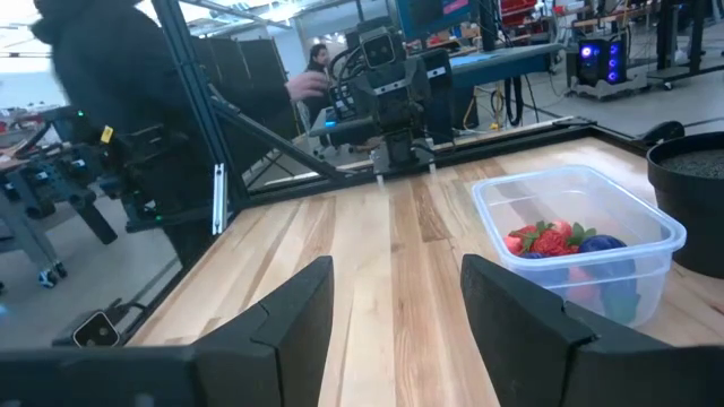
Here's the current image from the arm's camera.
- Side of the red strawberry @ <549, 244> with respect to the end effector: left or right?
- Right.
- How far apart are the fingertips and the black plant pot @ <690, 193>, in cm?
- 31cm.
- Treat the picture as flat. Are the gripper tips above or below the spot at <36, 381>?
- Above.
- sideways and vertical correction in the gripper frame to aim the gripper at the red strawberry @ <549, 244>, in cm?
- Right by 16cm; down by 9cm.
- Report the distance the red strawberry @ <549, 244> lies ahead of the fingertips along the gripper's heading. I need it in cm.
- 21cm.
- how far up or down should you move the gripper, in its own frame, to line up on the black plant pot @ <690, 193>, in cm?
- Down by 4cm.
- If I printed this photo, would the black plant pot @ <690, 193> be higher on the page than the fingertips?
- Yes.
